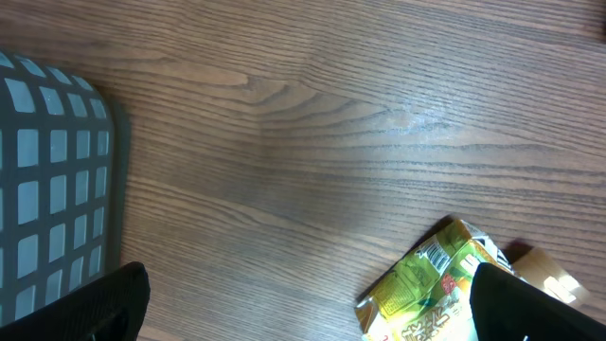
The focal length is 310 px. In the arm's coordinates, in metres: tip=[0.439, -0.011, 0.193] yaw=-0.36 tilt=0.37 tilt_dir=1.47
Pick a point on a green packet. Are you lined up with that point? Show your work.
Green packet: at (415, 308)
Where the gripper would land: (324, 186)
Gap right in the picture ~ 0.078 m
Gap up in the picture ~ -0.097 m
Picture right, in the arm's axes = (cos(yaw), sin(yaw)) = (cos(-0.36), sin(-0.36)) = (0.936, -0.352)
Picture up, in the arm's axes = (-sin(yaw), cos(yaw)) = (0.352, 0.936)
Move = gap right * picture right + gap up * picture up = 0.078 * (0.936, -0.352) + (-0.097) * (0.352, 0.936) = (0.039, -0.118) m
New position = tip + move = (0.439, -0.011) + (0.039, -0.118) = (0.478, -0.129) m
Length of the move = sqrt(0.039**2 + (-0.118)**2) = 0.124 m
Lined up (within 0.02 m)? 0.124 >= 0.02, so no
